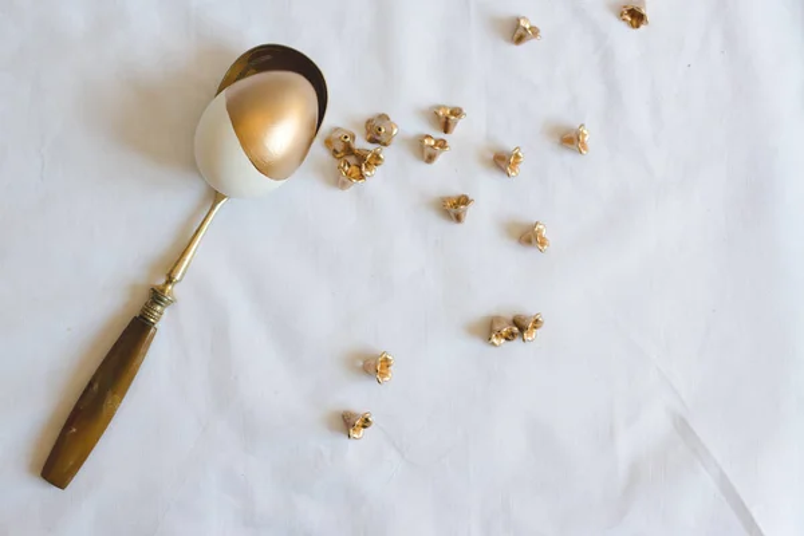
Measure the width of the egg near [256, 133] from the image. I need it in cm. about 4.3 cm
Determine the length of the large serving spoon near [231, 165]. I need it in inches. about 7.8 in
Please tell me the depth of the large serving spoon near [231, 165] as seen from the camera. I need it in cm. about 45.5 cm
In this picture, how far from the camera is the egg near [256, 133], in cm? about 45.2 cm
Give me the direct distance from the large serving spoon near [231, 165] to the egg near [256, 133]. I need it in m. about 0.017 m
